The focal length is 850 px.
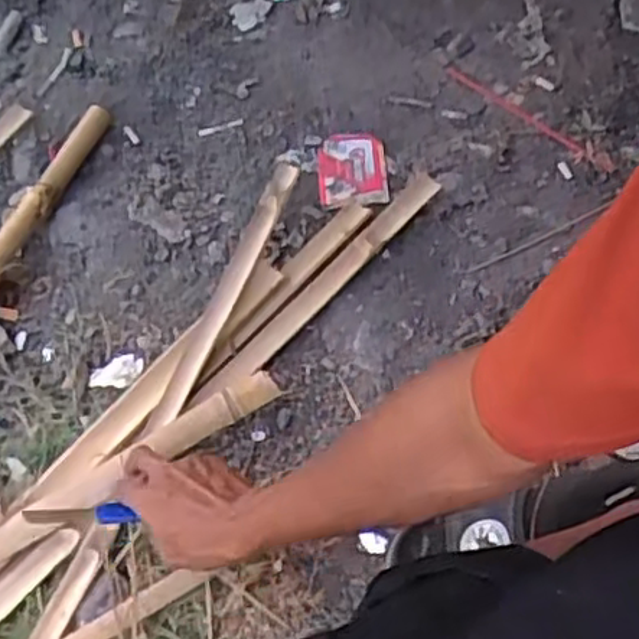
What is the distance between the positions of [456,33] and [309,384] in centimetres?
51.8

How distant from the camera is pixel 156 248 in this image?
0.905m

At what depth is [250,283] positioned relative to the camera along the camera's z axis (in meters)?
0.847

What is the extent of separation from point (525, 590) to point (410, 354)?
420 mm

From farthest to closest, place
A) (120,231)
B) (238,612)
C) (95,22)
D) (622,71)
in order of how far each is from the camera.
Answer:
(95,22), (622,71), (120,231), (238,612)

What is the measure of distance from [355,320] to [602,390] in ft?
1.703

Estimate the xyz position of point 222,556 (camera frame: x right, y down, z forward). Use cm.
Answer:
(-6.8, 16.6, 60.5)

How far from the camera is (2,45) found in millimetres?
1113

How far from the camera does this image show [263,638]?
2.335 feet

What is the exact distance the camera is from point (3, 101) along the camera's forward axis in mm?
1064

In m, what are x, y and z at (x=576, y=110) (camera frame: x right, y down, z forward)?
(0.305, -0.248, 0.986)

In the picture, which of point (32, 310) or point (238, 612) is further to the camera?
point (32, 310)

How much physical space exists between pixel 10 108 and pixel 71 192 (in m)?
0.180

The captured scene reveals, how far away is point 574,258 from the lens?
0.324 meters

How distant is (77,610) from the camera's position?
2.349 ft

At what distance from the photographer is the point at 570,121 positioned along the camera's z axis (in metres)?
0.977

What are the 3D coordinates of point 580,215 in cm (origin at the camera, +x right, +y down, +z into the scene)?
(28.8, -11.5, 92.1)

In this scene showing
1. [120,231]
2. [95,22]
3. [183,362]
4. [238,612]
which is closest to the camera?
[238,612]

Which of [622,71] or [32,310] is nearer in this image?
[32,310]

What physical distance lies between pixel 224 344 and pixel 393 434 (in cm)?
37.4

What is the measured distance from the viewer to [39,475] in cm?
77.8

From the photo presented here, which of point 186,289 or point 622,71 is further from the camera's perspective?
point 622,71

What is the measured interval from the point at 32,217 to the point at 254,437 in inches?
14.28
